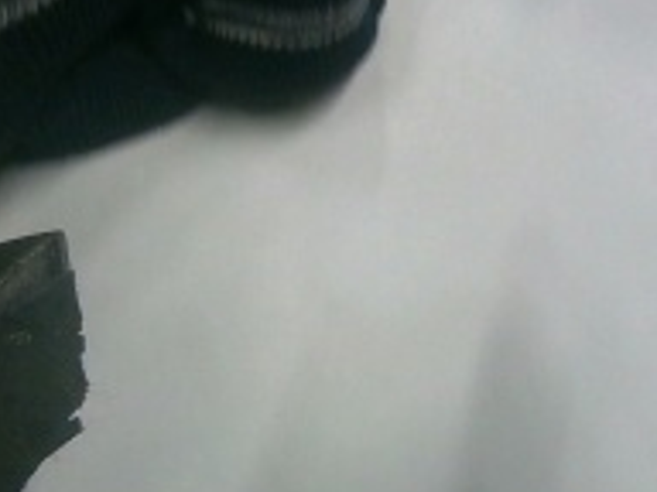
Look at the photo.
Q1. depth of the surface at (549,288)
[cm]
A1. about 16.8 centimeters

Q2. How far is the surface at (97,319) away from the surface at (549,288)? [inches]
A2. about 3.9 inches

